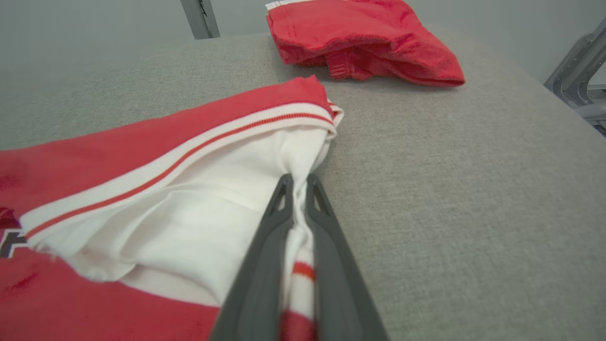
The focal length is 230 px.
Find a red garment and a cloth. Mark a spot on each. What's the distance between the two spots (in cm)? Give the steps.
Red garment: at (362, 36), depth ~ 17.0 cm
Cloth: at (192, 169), depth ~ 12.7 cm
Gap across the image ~ 14.4 cm
Depth gap = 17.0 - 12.7 = 4.3 cm
Straight-line distance = sqrt(gap across the image**2 + depth gap**2) = sqrt(14.4**2 + 4.3**2) = 15.0 cm
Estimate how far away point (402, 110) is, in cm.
18.3
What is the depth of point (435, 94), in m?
0.196
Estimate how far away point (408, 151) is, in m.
0.157
